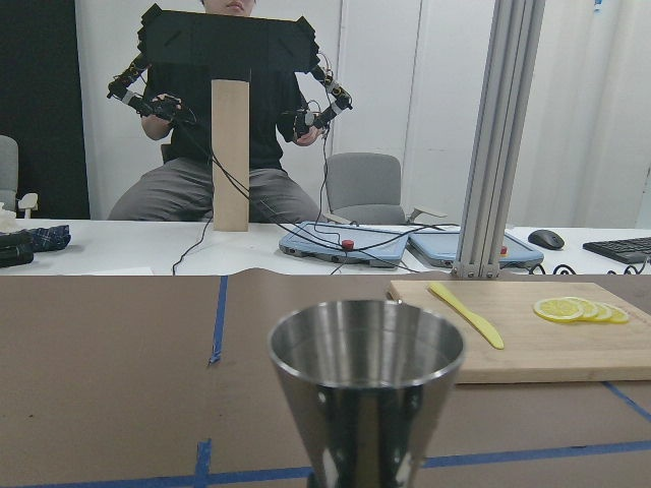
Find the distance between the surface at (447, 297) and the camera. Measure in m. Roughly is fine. 0.62
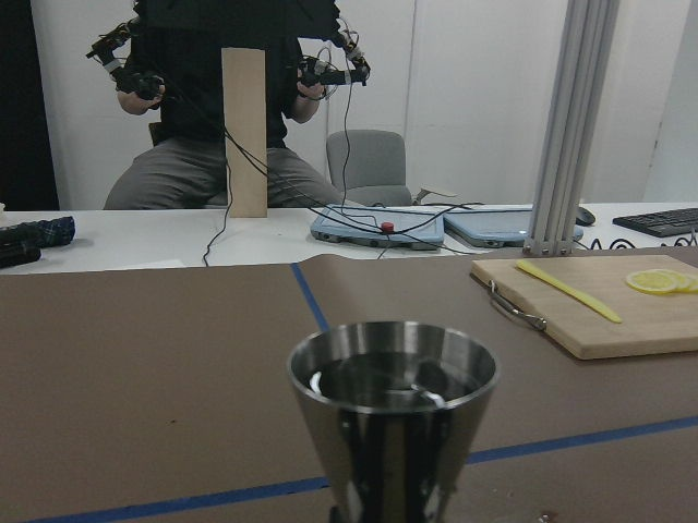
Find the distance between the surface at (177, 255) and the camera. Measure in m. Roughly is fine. 1.00
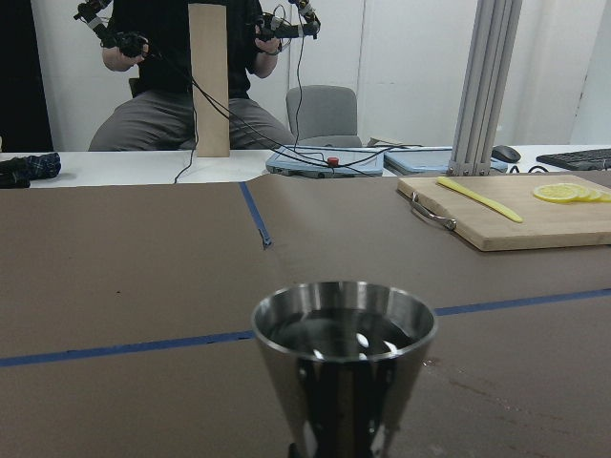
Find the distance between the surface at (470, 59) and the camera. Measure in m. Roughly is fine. 0.70
